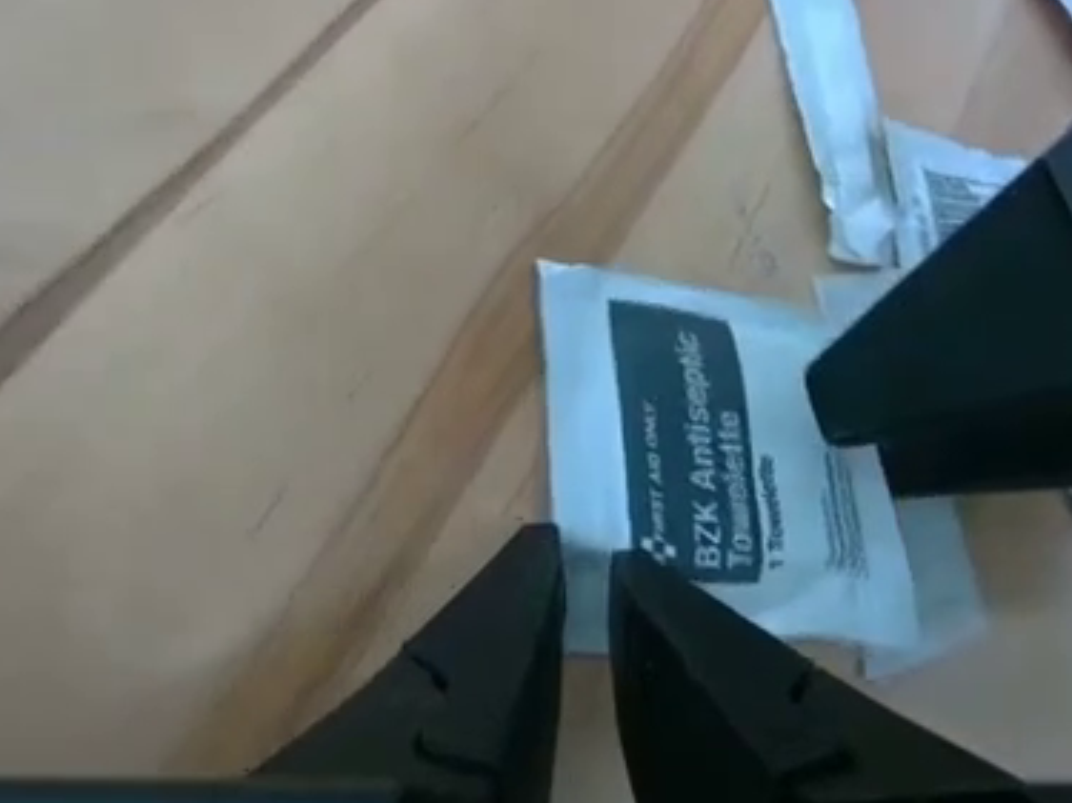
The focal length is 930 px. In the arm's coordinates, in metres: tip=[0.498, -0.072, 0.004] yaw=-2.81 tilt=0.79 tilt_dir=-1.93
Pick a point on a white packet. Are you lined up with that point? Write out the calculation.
White packet: pixel (727, 492)
Spot straight below the gripper: (571, 586)
Gap right in the picture ≈ 0.017 m
Gap up in the picture ≈ 0.012 m
Picture right, in the arm's axes = (cos(yaw), sin(yaw)) = (cos(-2.81), sin(-2.81)) = (-0.946, -0.326)
Picture up, in the arm's axes = (-sin(yaw), cos(yaw)) = (0.326, -0.946)
Move = gap right × picture right + gap up × picture up = 0.017 × (-0.946, -0.326) + 0.012 × (0.326, -0.946) = (-0.012, -0.017) m
Goal = tip + move = (0.498, -0.072) + (-0.012, -0.017) = (0.486, -0.089) m
Distance to move = √((-0.012)² + (-0.017)²) = 0.021 m
Lined up (within 0.02 m)? 0.021 ≥ 0.02, so no
